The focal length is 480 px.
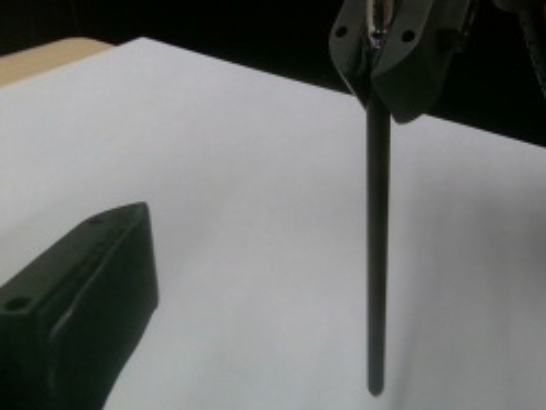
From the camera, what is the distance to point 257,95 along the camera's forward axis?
1.597 feet

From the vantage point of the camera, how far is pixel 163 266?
10.93 inches

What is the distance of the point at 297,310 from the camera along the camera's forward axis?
0.260m

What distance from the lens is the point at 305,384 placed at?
0.734ft

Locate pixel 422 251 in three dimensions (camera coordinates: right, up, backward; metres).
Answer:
(0.100, -0.031, -0.311)

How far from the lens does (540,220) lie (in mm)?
353

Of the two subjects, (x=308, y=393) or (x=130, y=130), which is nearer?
(x=308, y=393)

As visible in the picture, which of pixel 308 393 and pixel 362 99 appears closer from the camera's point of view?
pixel 362 99

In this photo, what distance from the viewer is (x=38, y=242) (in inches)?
11.18

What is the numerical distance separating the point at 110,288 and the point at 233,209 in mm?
253

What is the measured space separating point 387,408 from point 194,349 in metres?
0.095

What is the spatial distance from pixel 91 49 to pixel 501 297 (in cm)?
52.7

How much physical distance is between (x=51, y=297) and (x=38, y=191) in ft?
0.939

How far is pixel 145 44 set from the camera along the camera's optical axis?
1.867ft

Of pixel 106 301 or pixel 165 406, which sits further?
pixel 165 406

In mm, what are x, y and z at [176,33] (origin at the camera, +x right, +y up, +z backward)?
(-234, 421, -1179)

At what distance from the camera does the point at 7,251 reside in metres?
0.275
